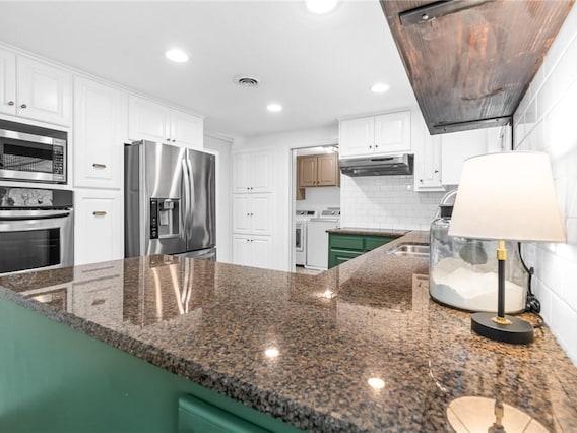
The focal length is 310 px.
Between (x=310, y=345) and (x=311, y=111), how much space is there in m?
3.37

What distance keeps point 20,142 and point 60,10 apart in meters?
0.97

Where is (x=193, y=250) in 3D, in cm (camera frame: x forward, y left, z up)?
(325, 99, -36)

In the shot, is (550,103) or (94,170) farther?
(94,170)

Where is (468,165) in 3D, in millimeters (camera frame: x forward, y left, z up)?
(641, -376, 107)

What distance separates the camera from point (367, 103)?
3278 mm

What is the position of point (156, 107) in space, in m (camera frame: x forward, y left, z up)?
(3.21, 1.36, 1.13)

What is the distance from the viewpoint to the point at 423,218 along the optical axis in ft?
12.2

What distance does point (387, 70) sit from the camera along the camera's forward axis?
2517 mm

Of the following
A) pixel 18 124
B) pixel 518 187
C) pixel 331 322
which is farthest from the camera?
pixel 18 124

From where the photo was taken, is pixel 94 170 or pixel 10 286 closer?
pixel 10 286

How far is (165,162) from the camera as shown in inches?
117

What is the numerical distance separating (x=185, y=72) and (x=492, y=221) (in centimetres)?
267

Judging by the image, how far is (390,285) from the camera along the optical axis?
3.42 ft

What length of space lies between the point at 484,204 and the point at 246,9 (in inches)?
70.3

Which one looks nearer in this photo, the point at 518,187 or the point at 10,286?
the point at 518,187

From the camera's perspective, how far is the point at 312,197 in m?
6.55

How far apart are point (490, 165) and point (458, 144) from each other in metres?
2.88

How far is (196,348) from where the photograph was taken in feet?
1.84

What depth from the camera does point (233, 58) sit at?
7.72 ft

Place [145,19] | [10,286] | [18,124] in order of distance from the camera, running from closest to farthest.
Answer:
1. [10,286]
2. [145,19]
3. [18,124]

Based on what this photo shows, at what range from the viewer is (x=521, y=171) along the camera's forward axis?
562 millimetres

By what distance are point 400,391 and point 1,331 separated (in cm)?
145
